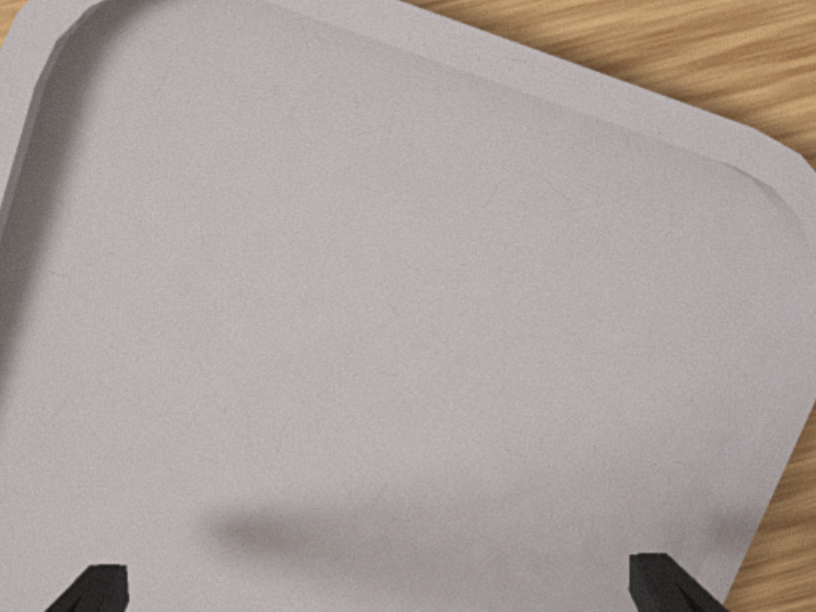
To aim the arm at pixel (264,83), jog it 1.9 centimetres left and 7.8 centimetres up.
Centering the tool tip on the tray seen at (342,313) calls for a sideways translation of 0.6 centimetres left.
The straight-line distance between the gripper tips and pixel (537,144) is 7.6 centimetres.
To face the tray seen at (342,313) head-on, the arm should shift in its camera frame up.
